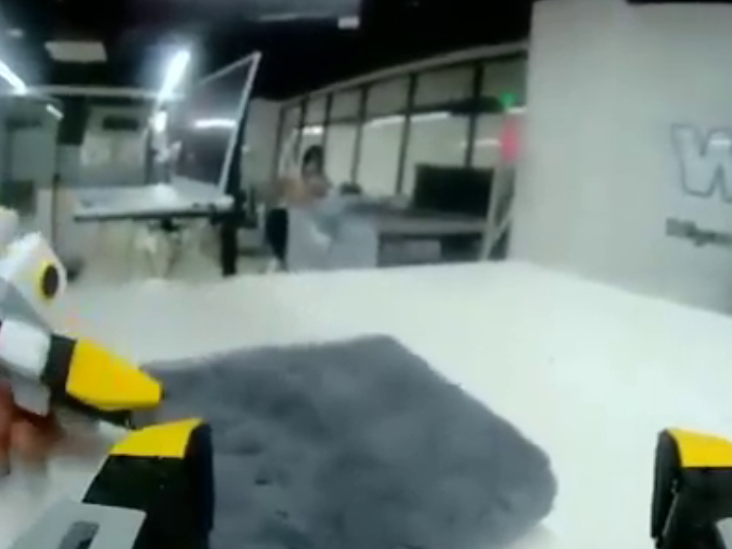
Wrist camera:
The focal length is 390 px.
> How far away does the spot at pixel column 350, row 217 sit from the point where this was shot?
242.1cm.
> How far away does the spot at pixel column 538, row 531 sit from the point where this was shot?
18.2cm.
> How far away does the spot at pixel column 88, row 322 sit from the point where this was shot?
39.2cm.
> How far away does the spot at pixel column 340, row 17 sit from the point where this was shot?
53.2cm.
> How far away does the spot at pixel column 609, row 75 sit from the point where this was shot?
214.4cm.
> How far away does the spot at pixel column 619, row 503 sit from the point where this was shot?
19.2cm.
